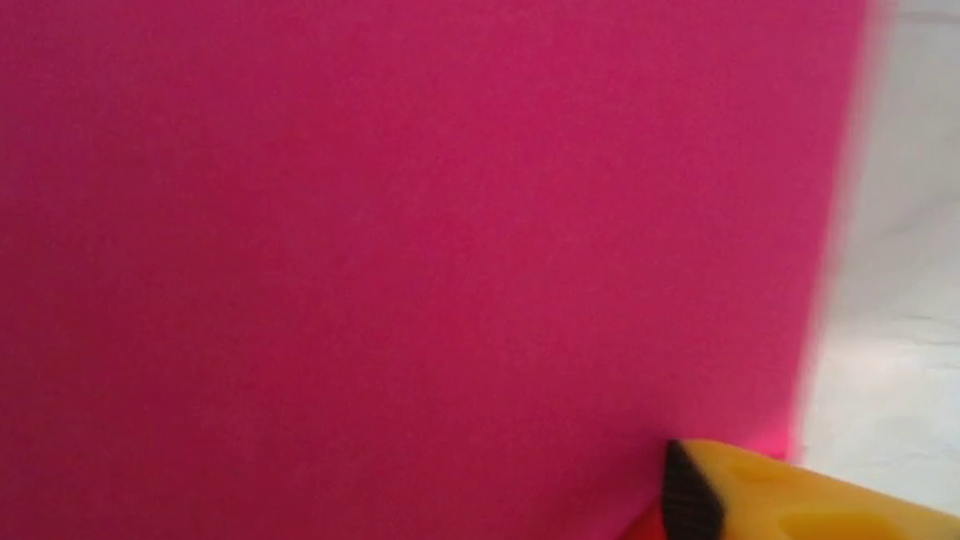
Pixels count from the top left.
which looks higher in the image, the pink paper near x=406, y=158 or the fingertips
the pink paper near x=406, y=158
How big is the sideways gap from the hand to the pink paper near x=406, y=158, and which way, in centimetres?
1.4 centimetres to the left
